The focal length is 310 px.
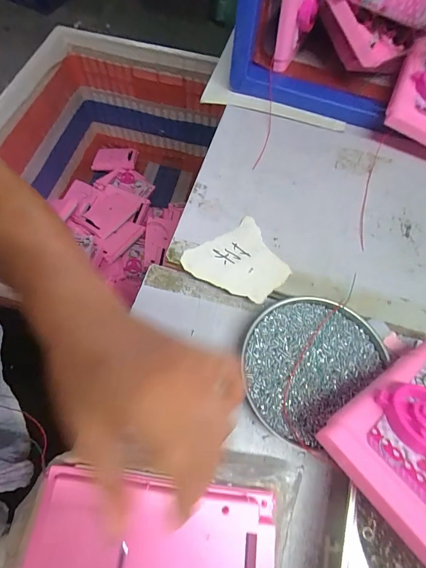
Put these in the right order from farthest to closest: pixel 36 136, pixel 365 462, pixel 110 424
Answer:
pixel 36 136 → pixel 365 462 → pixel 110 424

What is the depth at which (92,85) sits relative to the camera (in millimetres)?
1045

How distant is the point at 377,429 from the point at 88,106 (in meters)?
1.288

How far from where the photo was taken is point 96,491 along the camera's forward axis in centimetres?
20.9

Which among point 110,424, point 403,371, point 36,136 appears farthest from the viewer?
point 36,136

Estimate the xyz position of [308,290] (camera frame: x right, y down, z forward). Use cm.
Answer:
(10.0, 0.6, 32.9)

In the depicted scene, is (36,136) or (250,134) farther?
(36,136)

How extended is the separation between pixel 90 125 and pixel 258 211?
42.38 inches

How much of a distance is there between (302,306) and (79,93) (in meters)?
1.155

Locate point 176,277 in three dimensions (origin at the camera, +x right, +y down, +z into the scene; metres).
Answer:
(-0.039, -0.007, 0.342)

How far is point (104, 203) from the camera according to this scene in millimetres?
1039

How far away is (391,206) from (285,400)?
0.274 metres

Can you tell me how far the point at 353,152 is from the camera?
425 mm

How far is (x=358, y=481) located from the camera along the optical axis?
209mm

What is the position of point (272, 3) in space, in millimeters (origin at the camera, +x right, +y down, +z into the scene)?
(82, -388, 433)

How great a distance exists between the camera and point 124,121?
3.788 feet

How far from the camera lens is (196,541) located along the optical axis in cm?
20.2

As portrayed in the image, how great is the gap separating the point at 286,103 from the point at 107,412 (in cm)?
46.6

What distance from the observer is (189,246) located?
0.342 metres

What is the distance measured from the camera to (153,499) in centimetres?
20.8

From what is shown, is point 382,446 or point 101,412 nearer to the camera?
point 101,412

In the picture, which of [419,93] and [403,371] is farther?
[419,93]

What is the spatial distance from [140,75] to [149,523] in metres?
1.136
